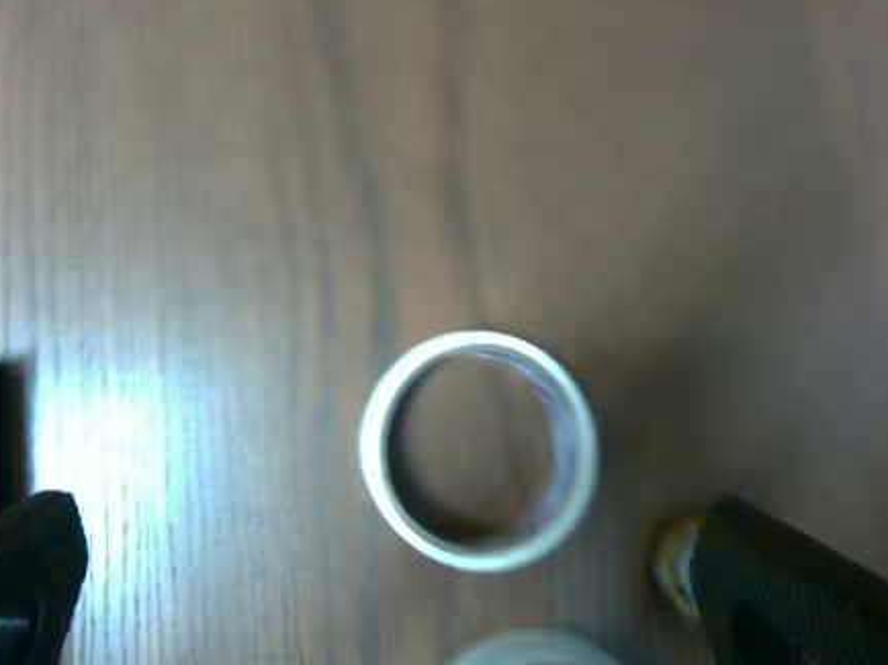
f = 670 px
the grey tape roll at (494, 553) width (centimetres):
9
the grey tape roll at (494, 553) depth (centimetres):
27
